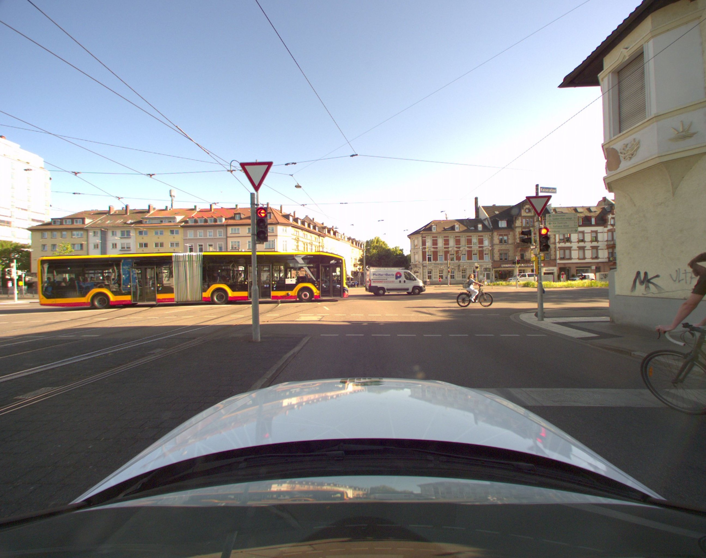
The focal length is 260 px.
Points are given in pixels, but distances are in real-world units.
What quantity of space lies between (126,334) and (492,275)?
61295 millimetres

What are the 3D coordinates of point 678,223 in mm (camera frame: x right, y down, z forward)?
(7346, -1217, 6057)

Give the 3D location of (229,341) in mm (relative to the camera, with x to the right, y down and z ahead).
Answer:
(-3091, 1508, 6341)

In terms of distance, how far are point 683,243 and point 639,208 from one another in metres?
1.36

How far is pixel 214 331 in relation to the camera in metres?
7.57

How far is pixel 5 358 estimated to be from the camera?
516 cm

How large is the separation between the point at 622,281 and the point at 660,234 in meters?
1.49

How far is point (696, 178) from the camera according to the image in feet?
18.7

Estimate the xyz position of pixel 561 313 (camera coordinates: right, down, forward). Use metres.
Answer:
(7.75, 1.35, 10.04)

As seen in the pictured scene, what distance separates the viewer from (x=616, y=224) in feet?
24.6

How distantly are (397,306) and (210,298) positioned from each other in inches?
453

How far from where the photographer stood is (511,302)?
1496 cm

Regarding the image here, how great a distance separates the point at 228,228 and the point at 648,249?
6361 centimetres

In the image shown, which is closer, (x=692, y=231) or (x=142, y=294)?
(x=692, y=231)

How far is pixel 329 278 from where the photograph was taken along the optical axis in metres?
16.9

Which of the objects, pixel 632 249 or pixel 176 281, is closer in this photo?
pixel 632 249

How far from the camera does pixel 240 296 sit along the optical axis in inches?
641

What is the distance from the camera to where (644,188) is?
664 cm

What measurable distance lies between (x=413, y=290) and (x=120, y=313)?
18.7m

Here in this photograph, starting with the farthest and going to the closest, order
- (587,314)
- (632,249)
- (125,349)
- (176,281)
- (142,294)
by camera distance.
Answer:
(142,294) → (176,281) → (587,314) → (632,249) → (125,349)

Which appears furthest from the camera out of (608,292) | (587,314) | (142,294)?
(142,294)

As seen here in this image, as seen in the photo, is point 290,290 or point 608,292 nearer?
point 608,292

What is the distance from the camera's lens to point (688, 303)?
2.80m
